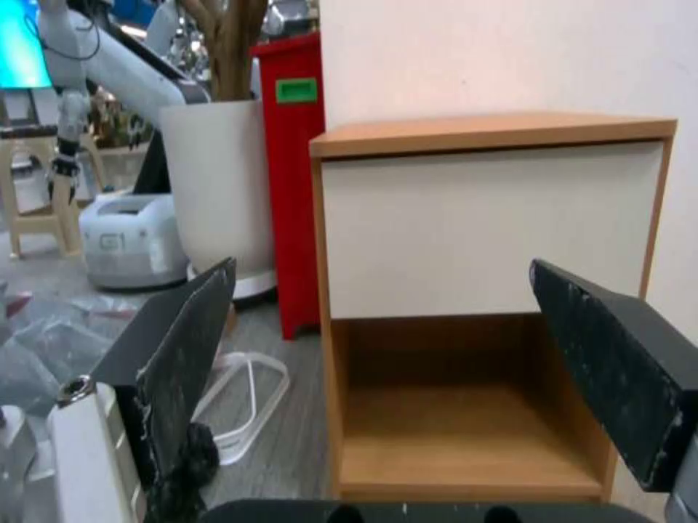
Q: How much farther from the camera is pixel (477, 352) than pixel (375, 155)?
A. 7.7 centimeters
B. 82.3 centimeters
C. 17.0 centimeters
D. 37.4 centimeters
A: D.
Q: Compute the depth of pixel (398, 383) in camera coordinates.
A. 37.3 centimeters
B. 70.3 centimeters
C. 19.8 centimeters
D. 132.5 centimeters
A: B.
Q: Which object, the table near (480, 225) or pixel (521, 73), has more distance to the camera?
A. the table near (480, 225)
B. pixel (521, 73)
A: B.
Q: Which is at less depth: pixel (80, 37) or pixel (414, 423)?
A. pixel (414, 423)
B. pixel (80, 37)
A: A.
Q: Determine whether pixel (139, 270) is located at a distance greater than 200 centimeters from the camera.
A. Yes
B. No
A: B.
